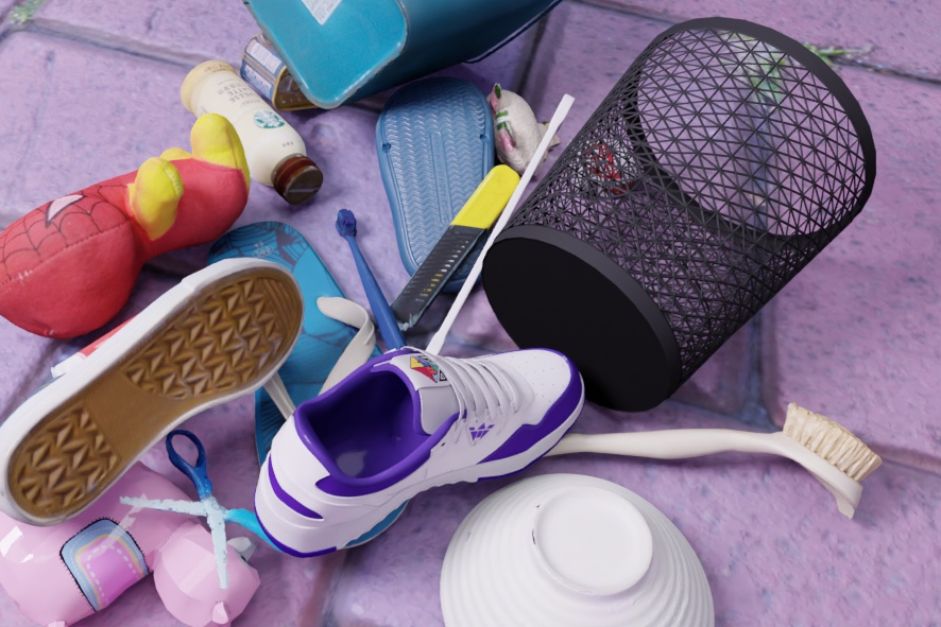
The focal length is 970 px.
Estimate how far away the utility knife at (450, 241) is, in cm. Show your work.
Edges: (513, 169), (396, 323)
Actual size across the line of sight ≈ 15.4 cm
Size in pixels = √((513 − 396)² + (323 − 169)²) = 193 px
Distance from the camera = focal length × actual size ÷ size in pixels = 970 × 15.4 ÷ 193 = 77.4 cm
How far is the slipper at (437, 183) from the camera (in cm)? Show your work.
Edges: (395, 92), (432, 249)
Actual size across the line of sight ≈ 14.0 cm
Size in pixels = √((432 − 395)² + (249 − 92)²) = 161 px
Distance from the camera = focal length × actual size ÷ size in pixels = 970 × 14.0 ÷ 161 = 84.3 cm
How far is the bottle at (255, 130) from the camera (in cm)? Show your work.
Edges: (190, 71), (313, 196)
Actual size across the line of sight ≈ 15.5 cm
Size in pixels = √((313 − 190)² + (196 − 71)²) = 175 px
Distance from the camera = focal length × actual size ÷ size in pixels = 970 × 15.5 ÷ 175 = 85.9 cm
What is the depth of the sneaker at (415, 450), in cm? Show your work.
Edges: (254, 508), (574, 364)
Actual size across the line of sight ≈ 22.2 cm
Size in pixels = √((574 − 254)² + (508 − 364)²) = 351 px
Distance from the camera = focal length × actual size ÷ size in pixels = 970 × 22.2 ÷ 351 = 61.4 cm
